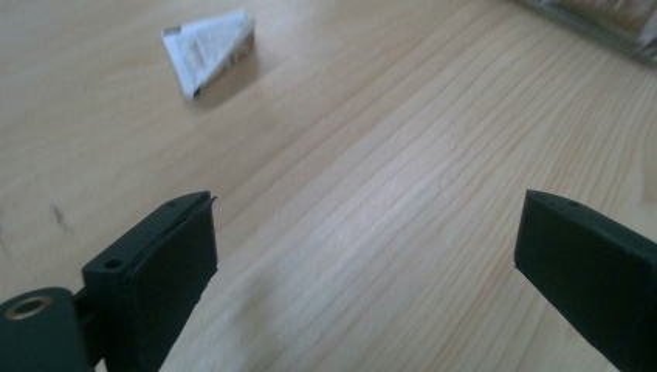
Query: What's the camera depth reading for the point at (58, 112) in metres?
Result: 0.168
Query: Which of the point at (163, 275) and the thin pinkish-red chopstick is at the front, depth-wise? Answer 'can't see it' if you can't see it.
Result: can't see it
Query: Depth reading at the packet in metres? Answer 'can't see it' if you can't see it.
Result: 0.173
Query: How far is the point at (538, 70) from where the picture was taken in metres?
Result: 0.183
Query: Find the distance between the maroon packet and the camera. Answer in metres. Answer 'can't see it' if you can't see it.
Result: can't see it
